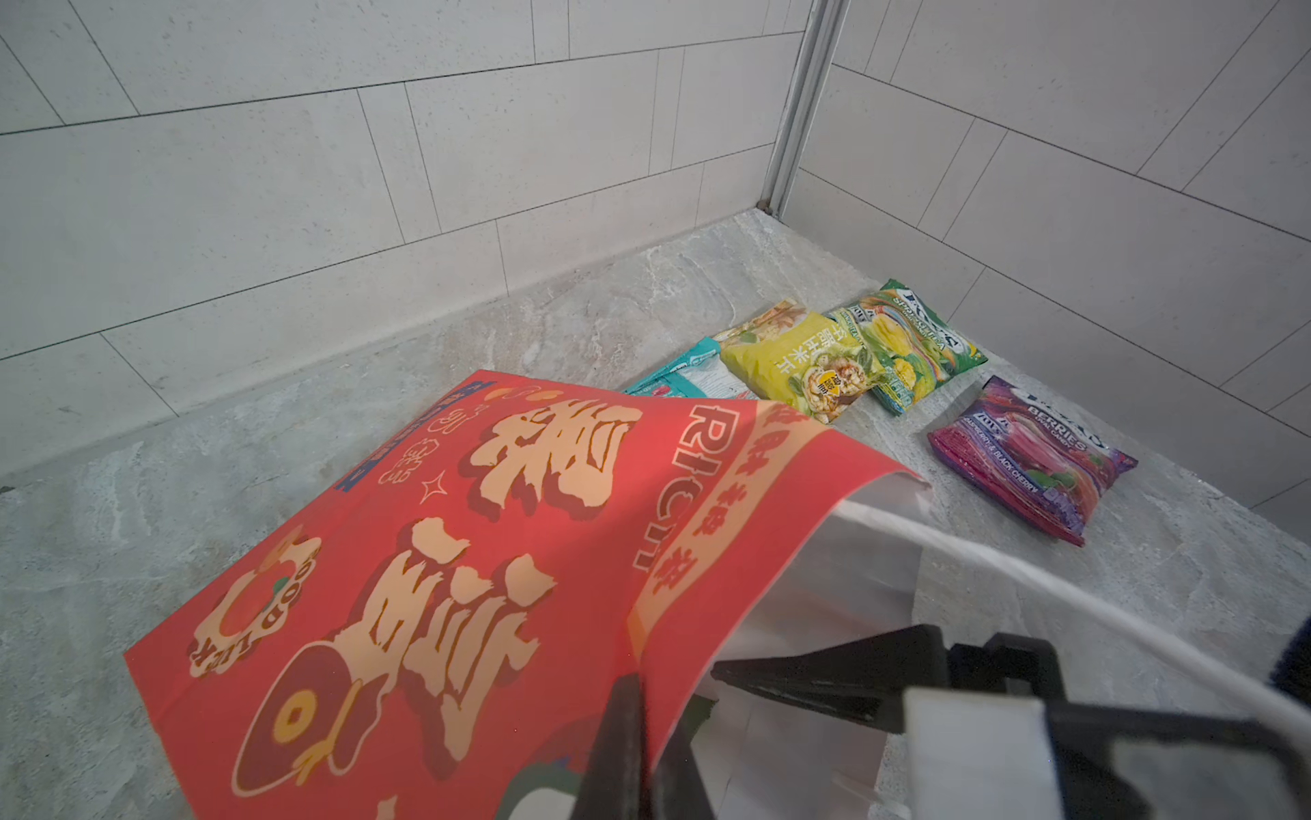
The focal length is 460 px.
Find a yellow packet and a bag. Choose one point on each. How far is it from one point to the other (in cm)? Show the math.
Yellow packet: pixel (794, 354), depth ≈ 45.6 cm
Bag: pixel (922, 351), depth ≈ 49.9 cm
Offset in the image plane ≈ 15.5 cm
Depth offset = 49.9 - 45.6 = 4.3 cm
Straight-line distance = √(offset in the image plane² + depth offset²) = √(15.5² + 4.3²) = 16.1 cm
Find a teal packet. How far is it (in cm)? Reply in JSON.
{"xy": [694, 377], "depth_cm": 44.3}
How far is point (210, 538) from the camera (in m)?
0.321
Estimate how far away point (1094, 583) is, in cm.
37.8
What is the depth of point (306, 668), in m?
0.166
